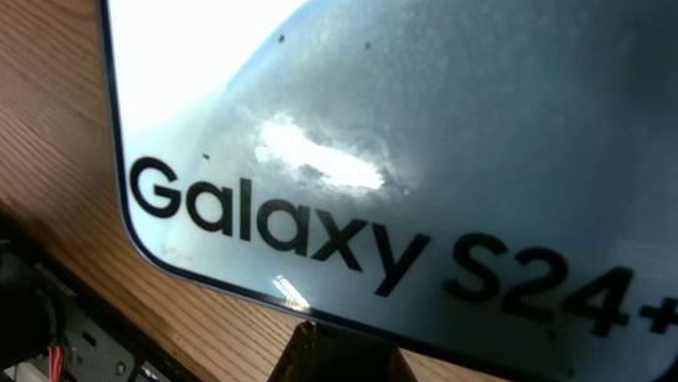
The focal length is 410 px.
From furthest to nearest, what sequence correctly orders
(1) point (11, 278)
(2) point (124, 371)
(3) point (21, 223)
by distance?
(3) point (21, 223)
(1) point (11, 278)
(2) point (124, 371)

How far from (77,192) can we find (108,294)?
9.0 centimetres

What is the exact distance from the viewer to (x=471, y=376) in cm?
25.9

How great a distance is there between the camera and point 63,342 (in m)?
0.338

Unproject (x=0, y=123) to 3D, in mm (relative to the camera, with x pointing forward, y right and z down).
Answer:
(373, -300, -59)

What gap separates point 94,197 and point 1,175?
105mm

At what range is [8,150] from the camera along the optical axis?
1.222 ft

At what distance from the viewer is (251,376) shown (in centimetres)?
30.9

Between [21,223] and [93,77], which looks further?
[21,223]

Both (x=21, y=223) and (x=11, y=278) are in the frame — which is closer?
(x=11, y=278)

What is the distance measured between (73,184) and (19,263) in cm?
7.8

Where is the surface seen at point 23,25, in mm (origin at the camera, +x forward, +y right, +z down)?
(360, -269, -141)

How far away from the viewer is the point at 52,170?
358 millimetres

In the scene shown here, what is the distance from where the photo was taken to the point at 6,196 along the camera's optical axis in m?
0.376

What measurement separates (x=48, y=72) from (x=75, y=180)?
94 millimetres

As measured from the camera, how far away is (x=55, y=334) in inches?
13.09

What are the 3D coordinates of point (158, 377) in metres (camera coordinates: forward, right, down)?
(0.329, -0.145, 0.150)

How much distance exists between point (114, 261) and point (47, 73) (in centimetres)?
17.0

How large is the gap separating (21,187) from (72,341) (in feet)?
0.473

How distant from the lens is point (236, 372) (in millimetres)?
313

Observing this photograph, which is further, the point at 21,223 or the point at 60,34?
the point at 21,223

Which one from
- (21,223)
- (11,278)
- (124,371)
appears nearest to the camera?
(124,371)

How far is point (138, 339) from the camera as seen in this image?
13.44 inches
